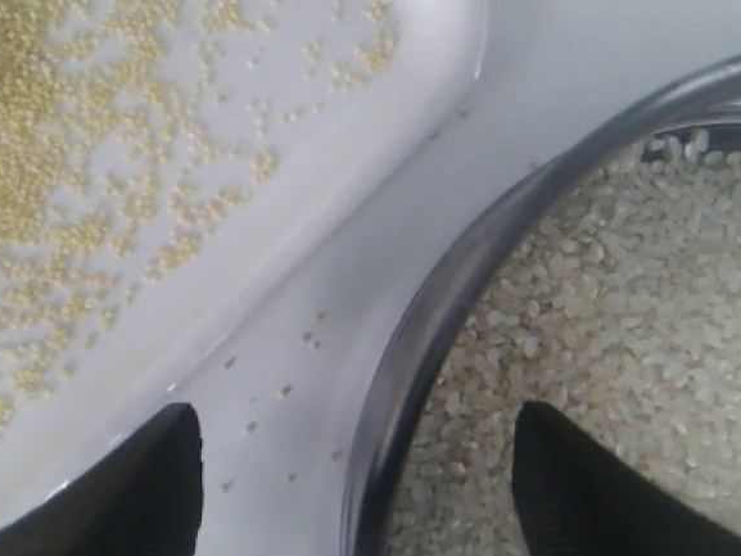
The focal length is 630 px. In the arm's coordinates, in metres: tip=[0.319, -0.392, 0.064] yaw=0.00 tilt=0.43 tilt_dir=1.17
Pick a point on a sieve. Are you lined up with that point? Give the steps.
Sieve: at (718, 99)
Where the gripper would land: (337, 422)
Gap right in the picture ≈ 0.089 m
Gap up in the picture ≈ 0.076 m
Picture right, in the arm's axes = (cos(yaw), sin(yaw)) = (cos(0.00), sin(0.00)) = (1.000, 0.000)
Picture up, in the arm's axes = (-sin(yaw), cos(yaw)) = (0.000, 1.000)
Move = gap right × picture right + gap up × picture up = 0.089 × (1.000, 0.000) + 0.076 × (0.000, 1.000) = (0.089, 0.076) m
Target = tip + move = (0.319, -0.392) + (0.089, 0.076) = (0.408, -0.316) m
Length of the move = √(0.089² + 0.076²) = 0.117 m
Lined up (within 0.02 m)? 0.117 ≥ 0.02, so no
